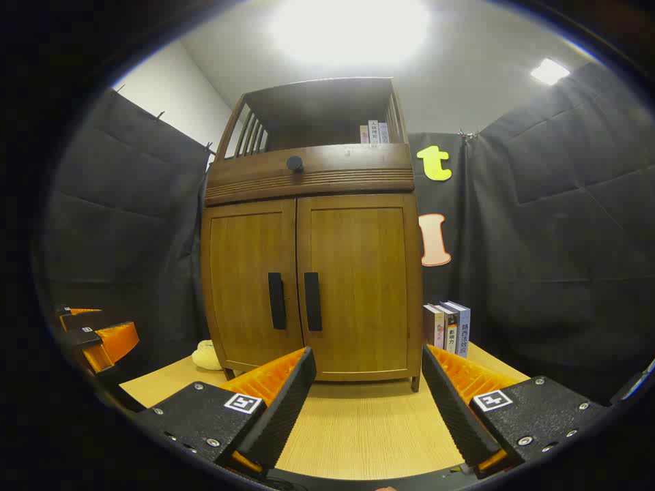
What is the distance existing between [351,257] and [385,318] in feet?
0.561

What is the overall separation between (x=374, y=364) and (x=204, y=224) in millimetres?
583

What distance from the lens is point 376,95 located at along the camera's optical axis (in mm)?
600

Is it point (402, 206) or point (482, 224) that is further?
point (482, 224)

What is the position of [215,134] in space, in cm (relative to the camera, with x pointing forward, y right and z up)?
(135.3, -93.4, 97.1)

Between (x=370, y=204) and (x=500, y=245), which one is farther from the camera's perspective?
(x=500, y=245)

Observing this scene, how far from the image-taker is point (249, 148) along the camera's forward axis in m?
0.718

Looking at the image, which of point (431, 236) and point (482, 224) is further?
point (431, 236)

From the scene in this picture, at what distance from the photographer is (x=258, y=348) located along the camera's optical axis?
0.473 metres

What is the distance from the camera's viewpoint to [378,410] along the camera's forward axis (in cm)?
40.6

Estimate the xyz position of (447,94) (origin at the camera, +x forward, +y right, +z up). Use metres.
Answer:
(1.107, 0.840, 1.356)

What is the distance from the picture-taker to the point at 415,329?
43.3cm

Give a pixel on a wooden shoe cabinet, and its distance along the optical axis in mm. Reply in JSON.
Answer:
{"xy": [312, 225], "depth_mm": 478}

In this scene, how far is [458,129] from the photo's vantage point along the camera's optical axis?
1093 mm

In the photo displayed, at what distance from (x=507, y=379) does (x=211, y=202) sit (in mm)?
637

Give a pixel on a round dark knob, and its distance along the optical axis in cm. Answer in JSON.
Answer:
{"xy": [295, 164], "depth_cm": 46.6}

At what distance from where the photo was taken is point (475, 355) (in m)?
0.568

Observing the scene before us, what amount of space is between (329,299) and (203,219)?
39.6cm

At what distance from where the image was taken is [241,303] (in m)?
0.483
